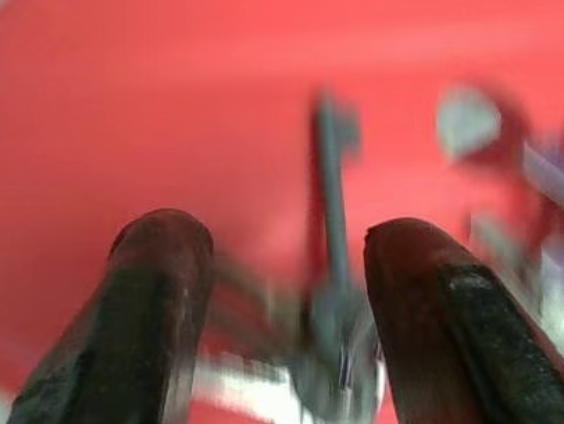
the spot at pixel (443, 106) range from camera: 6.4 in
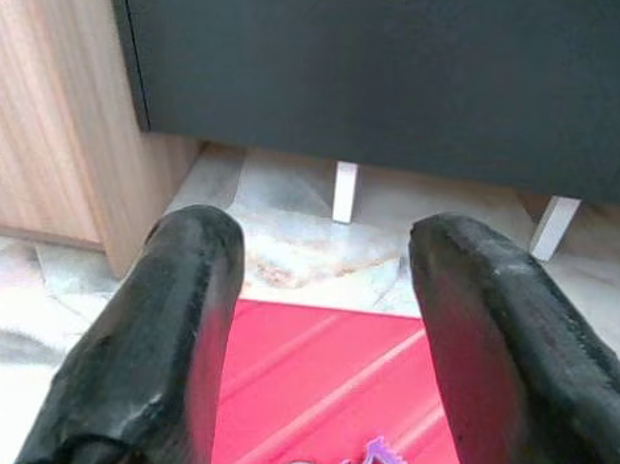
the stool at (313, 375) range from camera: 13.7 in
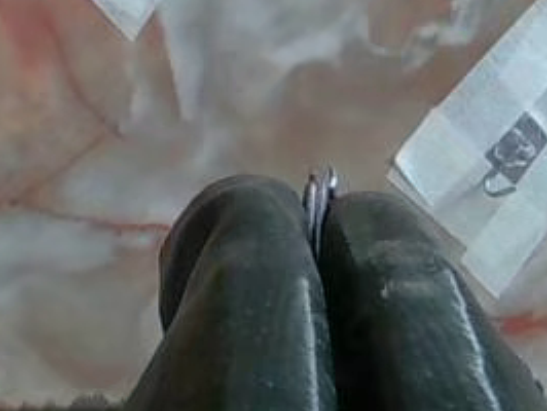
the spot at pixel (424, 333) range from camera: 2.6 in
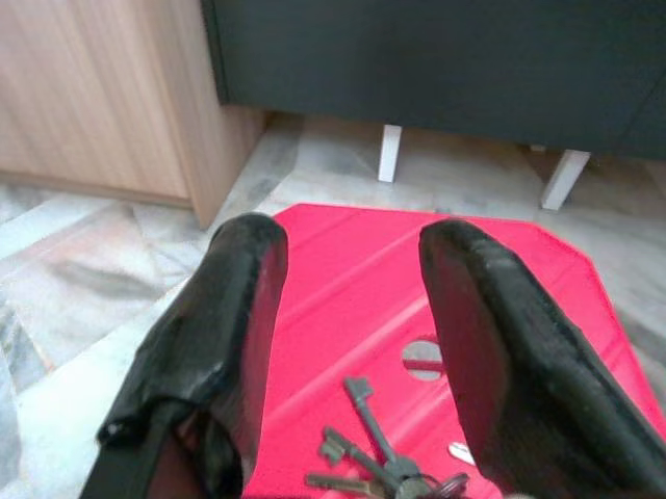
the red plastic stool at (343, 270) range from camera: 11.9 in
